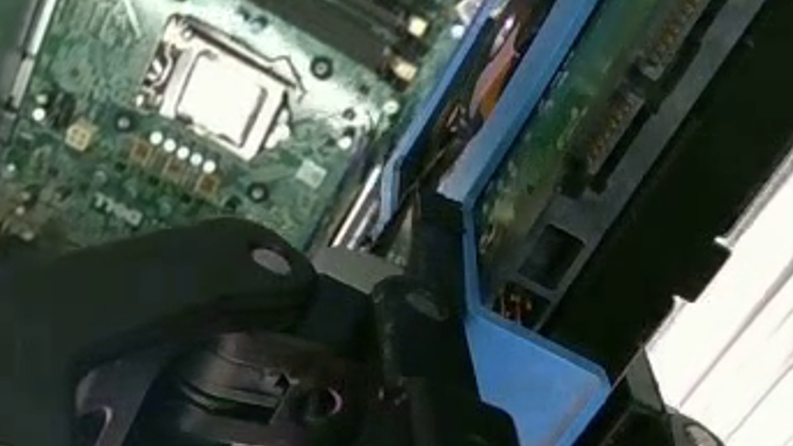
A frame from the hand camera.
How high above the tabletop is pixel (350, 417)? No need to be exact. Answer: 37 centimeters
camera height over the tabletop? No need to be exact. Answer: 47 centimeters
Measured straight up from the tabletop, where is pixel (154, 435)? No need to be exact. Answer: 38 centimeters
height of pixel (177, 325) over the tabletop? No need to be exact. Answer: 39 centimeters
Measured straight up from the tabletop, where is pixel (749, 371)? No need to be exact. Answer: 0 centimeters
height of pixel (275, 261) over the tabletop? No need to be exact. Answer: 37 centimeters
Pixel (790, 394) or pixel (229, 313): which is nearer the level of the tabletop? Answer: pixel (790, 394)
